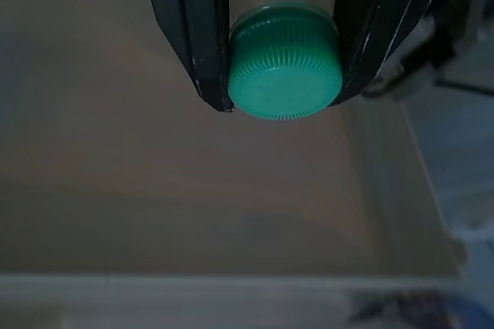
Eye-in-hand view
The span of the green cap at pixel [285, 63] from edge to edge is 2.4 cm.
The green cap at pixel [285, 63] has a depth from the camera of 7.8 cm.
